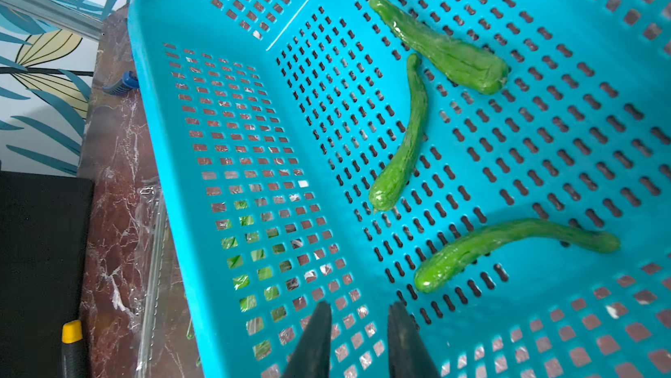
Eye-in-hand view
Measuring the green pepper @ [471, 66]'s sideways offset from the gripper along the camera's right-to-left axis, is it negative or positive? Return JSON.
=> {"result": "negative"}
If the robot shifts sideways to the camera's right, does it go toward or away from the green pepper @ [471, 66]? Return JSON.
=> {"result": "toward"}
